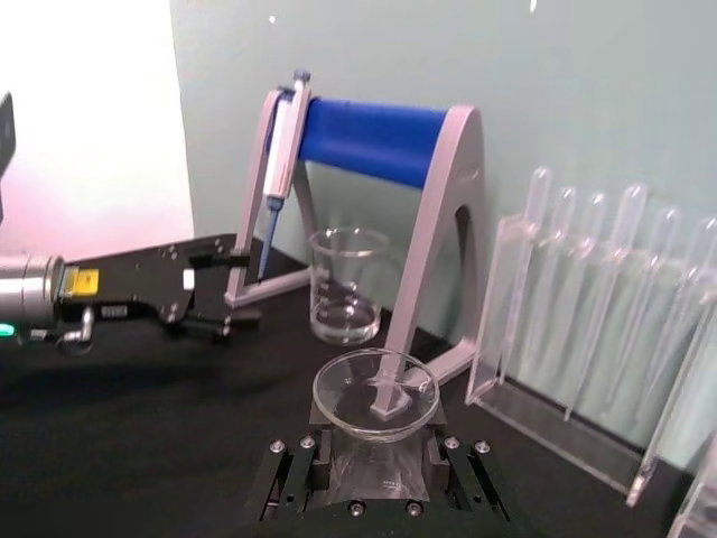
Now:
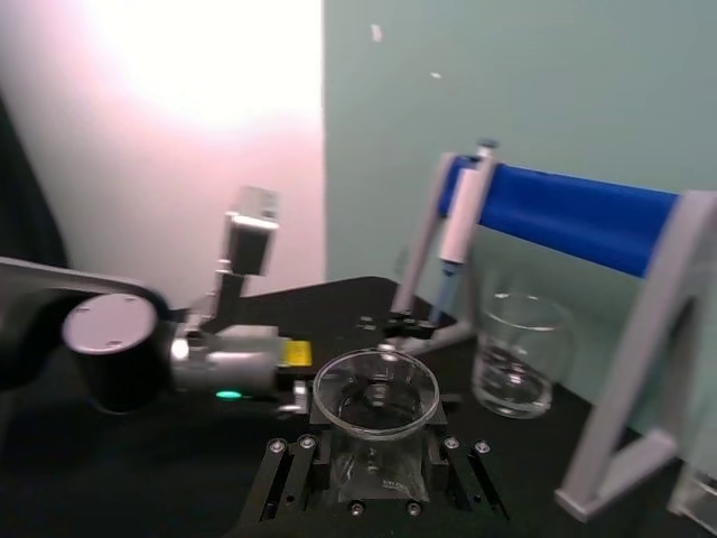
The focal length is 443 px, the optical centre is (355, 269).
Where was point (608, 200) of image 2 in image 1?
[398, 121]
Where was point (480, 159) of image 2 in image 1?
[294, 92]
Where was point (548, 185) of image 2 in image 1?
[353, 112]
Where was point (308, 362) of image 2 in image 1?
[94, 289]
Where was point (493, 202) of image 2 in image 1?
[310, 134]
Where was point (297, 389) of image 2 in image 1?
[85, 317]
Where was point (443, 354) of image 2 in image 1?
[289, 295]
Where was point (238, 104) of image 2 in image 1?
[71, 48]
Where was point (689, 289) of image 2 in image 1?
[461, 198]
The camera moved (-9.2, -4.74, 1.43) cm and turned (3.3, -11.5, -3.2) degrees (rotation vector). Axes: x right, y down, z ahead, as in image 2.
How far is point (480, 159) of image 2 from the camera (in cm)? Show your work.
Match in image 1: (294, 92)
Lens distortion: small
With the camera's turn undone = (294, 92) rotated by (-3.3, 11.5, 3.2) degrees = (393, 121)
Shift in x = 393 - 480 = -87 px
Pixels from centre = 393 - 355 = 38 px
Depth = (focal length × move right - pixels from centre × move ahead) / shift = (443 × (-9.2) - 38 × 1.43) / (-87) = (-4075.6 - 54.34) / (-87) = -4129.94 / (-87) = 47.5 cm
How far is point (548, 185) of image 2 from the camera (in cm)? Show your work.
Match in image 1: (353, 112)
Lens distortion: small
With the camera's turn undone = (353, 112) rotated by (-3.3, 11.5, 3.2) degrees = (450, 140)
Shift in x = 450 - 548 = -98 px
Pixels from centre = 450 - 355 = 95 px
Depth = (focal length × move right - pixels from centre × move ahead) / shift = (443 × (-9.2) - 95 × 1.43) / (-98) = (-4075.6 - 135.85) / (-98) = -4211.45 / (-98) = 43.0 cm
